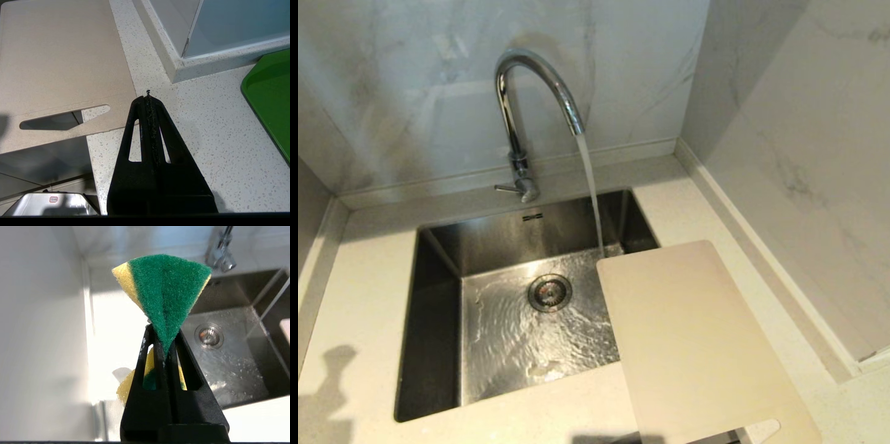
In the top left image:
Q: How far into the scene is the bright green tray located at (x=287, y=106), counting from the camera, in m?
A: Roughly 0.338 m.
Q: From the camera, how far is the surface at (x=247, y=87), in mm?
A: Roughly 357 mm.
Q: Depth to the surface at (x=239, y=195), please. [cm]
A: Roughly 26.3 cm.
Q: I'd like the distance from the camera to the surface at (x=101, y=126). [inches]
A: Roughly 11.9 in.
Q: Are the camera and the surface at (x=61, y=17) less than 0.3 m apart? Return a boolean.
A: False
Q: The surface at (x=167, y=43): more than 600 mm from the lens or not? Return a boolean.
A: False
